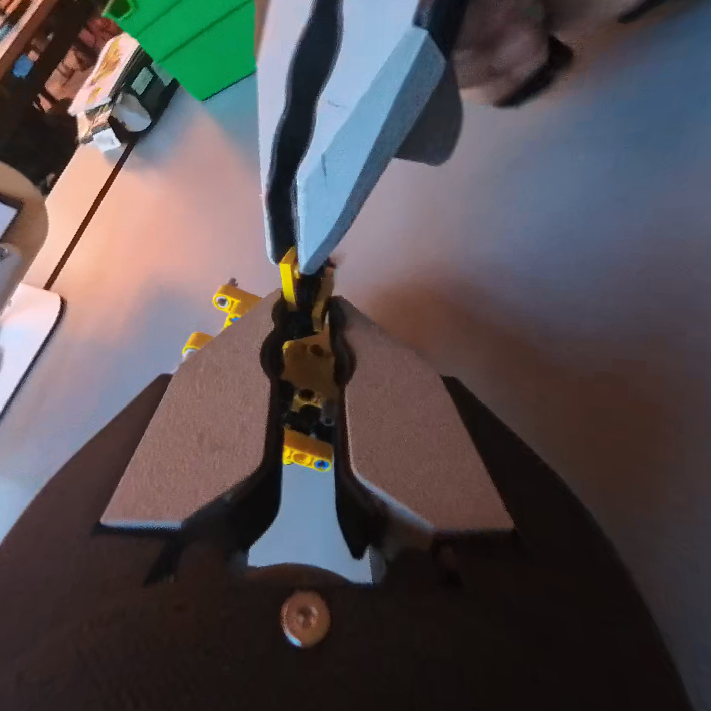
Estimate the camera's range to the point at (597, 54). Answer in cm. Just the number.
20.6

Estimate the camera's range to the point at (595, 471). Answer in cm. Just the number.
14.2

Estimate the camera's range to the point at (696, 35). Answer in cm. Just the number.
18.5

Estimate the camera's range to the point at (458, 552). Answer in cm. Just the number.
6.4

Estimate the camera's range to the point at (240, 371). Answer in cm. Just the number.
9.3

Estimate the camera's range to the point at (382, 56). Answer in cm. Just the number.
9.2

